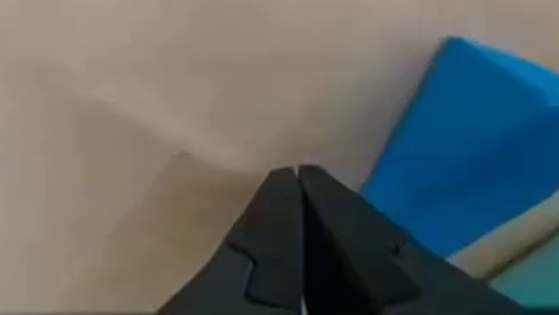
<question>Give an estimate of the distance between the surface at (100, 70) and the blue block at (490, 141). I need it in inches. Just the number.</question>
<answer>2.9</answer>
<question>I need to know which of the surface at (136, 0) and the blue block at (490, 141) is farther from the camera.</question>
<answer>blue block at (490, 141)</answer>
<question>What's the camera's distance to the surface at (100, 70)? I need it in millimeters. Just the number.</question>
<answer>79</answer>
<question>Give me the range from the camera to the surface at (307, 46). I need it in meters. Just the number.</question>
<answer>0.091</answer>
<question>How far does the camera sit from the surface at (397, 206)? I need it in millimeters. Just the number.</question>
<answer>119</answer>
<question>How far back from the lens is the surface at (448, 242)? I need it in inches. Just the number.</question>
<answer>5.0</answer>
